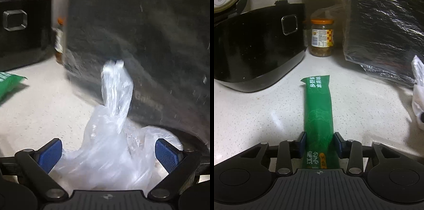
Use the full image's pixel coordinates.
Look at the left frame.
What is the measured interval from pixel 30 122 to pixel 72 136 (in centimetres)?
7.2

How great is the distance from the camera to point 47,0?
351 mm

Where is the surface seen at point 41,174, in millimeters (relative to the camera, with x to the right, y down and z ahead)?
(-27, 29, 67)

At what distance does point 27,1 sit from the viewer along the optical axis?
0.996 feet

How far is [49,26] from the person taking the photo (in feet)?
1.289

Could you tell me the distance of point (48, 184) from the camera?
6.1 cm

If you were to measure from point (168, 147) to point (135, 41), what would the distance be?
13.7 centimetres

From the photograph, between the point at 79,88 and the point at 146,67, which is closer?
the point at 146,67

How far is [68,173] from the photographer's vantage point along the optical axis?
0.165 metres

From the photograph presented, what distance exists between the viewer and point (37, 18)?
0.349 metres

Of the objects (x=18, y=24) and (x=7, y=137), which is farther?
(x=18, y=24)

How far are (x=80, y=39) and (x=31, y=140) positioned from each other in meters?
0.164

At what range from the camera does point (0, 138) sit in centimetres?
21.3

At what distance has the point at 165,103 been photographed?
0.655 ft

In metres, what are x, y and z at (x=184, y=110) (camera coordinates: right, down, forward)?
(0.088, 0.007, 0.183)

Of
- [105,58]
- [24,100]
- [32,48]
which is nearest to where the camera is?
[105,58]

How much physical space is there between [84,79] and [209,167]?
0.817 feet

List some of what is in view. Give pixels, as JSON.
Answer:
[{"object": "bag", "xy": [117, 128]}]
